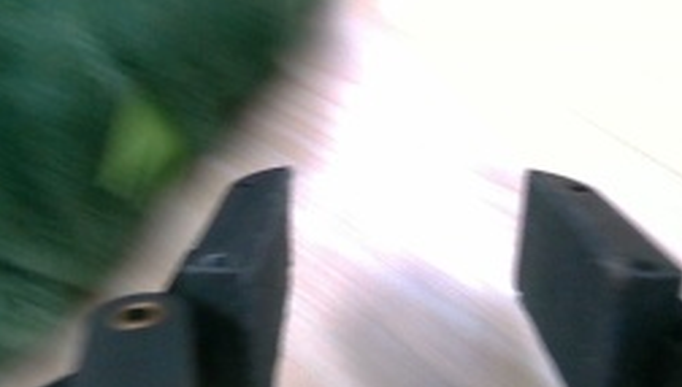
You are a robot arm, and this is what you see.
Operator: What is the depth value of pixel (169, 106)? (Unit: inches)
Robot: 5.3 in
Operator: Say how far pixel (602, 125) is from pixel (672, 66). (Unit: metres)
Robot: 0.027 m
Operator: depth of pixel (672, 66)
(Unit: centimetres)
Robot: 14.5 cm
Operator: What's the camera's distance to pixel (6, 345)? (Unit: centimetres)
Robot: 10.2 cm
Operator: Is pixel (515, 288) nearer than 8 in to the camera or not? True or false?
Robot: true
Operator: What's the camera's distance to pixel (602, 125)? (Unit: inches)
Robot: 5.5 in
